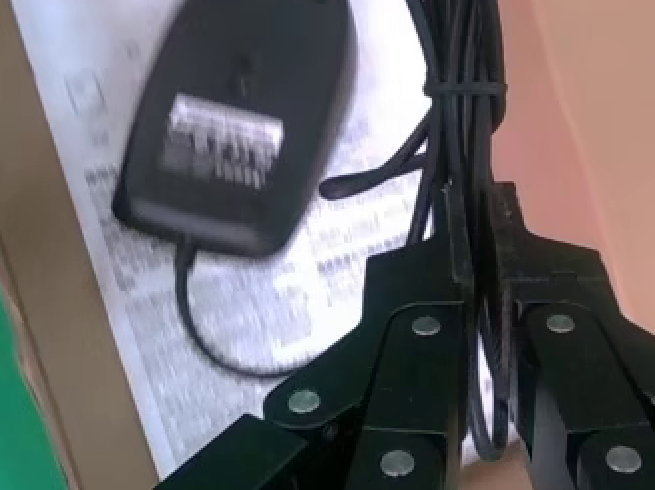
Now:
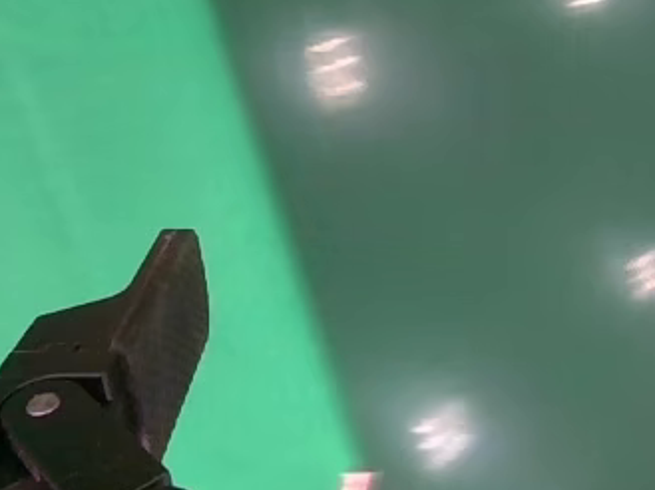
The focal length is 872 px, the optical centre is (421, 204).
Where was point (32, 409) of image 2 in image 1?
on the gripper
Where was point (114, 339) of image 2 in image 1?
on the gripper
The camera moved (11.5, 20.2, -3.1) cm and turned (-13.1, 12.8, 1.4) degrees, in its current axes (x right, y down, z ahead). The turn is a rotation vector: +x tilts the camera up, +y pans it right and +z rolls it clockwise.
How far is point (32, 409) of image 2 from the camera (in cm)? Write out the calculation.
In image 1: it moves with the camera, so can't triangulate
Depth: about 9.8 cm
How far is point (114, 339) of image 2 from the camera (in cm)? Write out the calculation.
In image 1: it moves with the camera, so can't triangulate
Depth: about 11.3 cm
